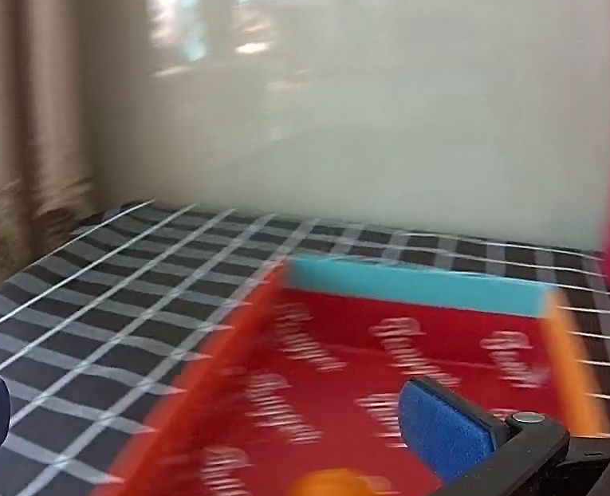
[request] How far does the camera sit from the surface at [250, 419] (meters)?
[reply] The camera is 0.297m from the surface at [250, 419].
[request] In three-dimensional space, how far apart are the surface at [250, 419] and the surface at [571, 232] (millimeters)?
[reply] My estimate is 409mm.
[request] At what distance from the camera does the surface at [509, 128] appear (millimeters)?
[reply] Roughly 550mm.
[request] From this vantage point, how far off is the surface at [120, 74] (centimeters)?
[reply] Around 65.1cm.
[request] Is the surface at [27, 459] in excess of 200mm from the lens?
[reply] Yes
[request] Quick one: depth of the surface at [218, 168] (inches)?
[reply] Depth: 25.7in.
